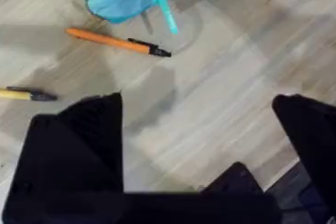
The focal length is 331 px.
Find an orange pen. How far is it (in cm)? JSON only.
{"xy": [117, 43], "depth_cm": 44.4}
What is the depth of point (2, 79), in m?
0.423
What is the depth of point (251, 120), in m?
0.503
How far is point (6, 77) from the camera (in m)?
0.424
